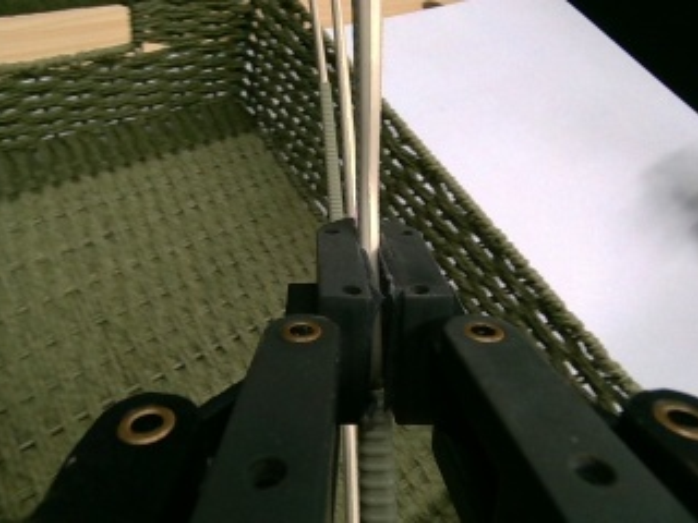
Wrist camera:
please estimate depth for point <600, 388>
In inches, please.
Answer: 9.1 in
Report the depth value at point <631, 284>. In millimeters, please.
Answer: 451 mm
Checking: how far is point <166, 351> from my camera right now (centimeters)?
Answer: 27.3 cm
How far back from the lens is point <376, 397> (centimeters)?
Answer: 9.0 cm
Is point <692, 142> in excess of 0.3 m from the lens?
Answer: yes
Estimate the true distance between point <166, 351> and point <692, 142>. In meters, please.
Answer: 0.707 m
